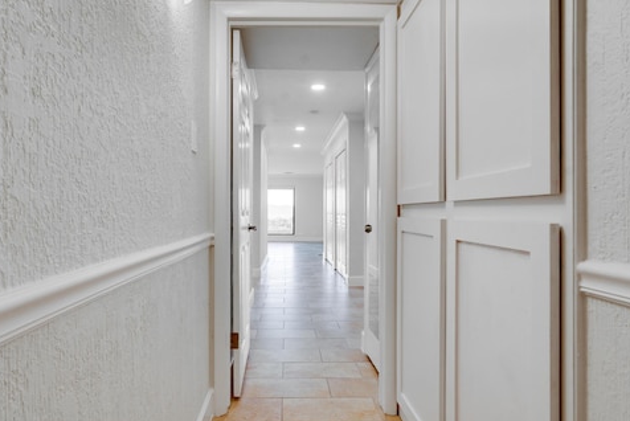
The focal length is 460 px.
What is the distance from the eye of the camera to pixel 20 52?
59 cm

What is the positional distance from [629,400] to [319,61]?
299cm

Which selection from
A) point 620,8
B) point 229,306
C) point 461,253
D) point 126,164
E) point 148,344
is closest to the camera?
point 620,8

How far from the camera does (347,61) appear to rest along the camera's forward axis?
3375mm

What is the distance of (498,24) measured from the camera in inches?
49.1

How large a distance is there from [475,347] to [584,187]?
65 cm

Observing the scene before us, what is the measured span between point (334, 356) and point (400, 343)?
102cm

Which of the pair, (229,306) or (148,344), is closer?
(148,344)

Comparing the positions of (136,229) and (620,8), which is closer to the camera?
(620,8)

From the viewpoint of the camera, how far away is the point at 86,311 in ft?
2.66

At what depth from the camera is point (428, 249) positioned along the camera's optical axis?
1819 millimetres

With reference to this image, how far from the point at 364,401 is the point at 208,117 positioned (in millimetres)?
1667

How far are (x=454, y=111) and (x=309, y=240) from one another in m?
13.3

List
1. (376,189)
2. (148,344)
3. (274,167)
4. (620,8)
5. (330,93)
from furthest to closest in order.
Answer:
(274,167), (330,93), (376,189), (148,344), (620,8)

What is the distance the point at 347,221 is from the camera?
607cm

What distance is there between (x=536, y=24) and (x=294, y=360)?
2542 mm

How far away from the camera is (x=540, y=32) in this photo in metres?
1.02

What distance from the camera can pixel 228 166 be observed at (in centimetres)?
231

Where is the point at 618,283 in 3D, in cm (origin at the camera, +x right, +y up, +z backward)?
(53, -13, -82)

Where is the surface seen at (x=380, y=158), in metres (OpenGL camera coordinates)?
(0.34, 0.27, -2.39)

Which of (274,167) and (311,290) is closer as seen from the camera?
(311,290)

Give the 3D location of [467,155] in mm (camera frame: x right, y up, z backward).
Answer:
(478, 172, -1457)

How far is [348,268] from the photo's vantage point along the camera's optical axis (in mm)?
6054
